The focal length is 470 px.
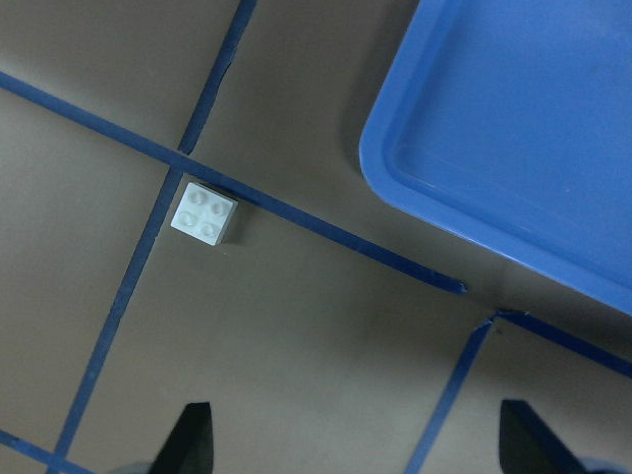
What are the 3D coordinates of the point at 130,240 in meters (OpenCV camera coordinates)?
(-0.127, 0.002, 0.325)

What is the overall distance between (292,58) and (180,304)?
0.599ft

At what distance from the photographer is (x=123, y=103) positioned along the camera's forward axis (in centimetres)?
31.6

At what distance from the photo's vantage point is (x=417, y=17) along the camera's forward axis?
28.3 centimetres

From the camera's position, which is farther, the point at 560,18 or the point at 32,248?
the point at 32,248

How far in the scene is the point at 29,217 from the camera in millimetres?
326

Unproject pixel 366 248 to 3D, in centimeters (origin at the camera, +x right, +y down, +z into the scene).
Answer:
(3.4, 0.8, 31.6)

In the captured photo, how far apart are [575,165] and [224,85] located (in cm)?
23.7

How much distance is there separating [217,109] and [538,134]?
0.21 m

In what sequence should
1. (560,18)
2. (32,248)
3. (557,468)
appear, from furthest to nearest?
(32,248)
(560,18)
(557,468)

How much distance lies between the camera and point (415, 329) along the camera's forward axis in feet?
1.05

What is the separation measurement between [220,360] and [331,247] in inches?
4.37

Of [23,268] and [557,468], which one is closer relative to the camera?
[557,468]

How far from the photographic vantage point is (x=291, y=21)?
30.7 cm

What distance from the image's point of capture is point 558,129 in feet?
1.00

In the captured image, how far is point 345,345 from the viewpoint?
32.5cm

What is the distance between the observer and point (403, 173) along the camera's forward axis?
0.30 metres

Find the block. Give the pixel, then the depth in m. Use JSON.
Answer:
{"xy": [205, 213], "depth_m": 0.307}
